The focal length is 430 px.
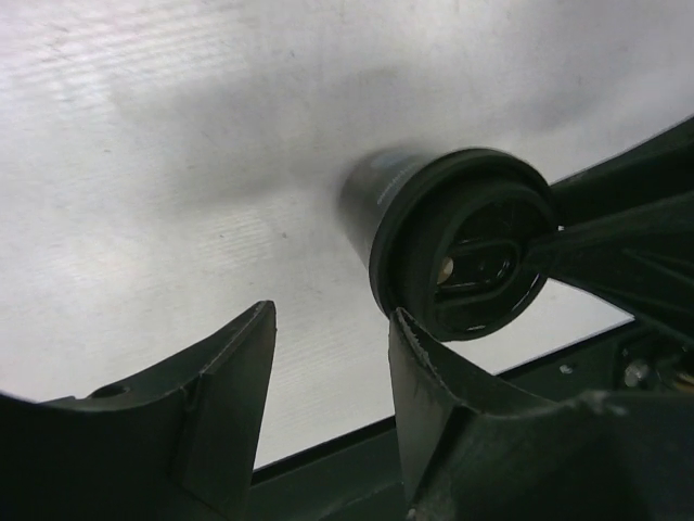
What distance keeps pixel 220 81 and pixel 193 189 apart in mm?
57

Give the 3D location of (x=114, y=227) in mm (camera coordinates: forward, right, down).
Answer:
(225, -122, -20)

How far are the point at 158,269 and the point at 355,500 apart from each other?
0.264 meters

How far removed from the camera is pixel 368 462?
1.162ft

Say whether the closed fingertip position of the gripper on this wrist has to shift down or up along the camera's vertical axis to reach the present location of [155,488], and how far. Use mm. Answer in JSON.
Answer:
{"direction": "down", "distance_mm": 17}

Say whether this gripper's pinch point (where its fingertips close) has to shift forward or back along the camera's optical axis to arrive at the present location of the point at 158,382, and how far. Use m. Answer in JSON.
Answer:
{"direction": "back", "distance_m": 0.070}

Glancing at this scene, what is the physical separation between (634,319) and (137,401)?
450 millimetres

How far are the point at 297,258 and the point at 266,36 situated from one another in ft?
0.404

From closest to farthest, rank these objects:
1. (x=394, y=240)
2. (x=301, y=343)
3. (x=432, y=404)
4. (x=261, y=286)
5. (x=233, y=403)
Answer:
1. (x=432, y=404)
2. (x=233, y=403)
3. (x=394, y=240)
4. (x=261, y=286)
5. (x=301, y=343)

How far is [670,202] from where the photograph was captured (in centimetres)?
14.3

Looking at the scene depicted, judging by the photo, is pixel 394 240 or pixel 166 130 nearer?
pixel 394 240

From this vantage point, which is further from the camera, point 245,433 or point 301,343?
point 301,343

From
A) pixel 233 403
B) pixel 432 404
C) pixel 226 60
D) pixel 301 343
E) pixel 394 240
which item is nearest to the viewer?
pixel 432 404

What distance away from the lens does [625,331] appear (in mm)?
395

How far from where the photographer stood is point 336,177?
25.3cm

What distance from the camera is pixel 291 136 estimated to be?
0.236m

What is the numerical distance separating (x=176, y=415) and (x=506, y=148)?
0.274m

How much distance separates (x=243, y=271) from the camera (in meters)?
0.257

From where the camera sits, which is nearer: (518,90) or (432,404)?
(432,404)

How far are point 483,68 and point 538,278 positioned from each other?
5.76 inches

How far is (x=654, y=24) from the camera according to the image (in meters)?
0.282

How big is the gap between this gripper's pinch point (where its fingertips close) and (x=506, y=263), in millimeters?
78

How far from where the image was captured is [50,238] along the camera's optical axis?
0.217 m

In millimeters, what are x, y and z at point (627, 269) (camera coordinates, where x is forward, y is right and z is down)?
(159, 106, 2)

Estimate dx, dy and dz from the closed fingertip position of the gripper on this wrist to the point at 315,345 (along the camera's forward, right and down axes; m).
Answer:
(0.144, -0.015, 0.038)

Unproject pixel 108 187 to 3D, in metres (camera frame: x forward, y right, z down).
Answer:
(0.217, -0.121, -0.040)

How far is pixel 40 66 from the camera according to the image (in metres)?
0.190
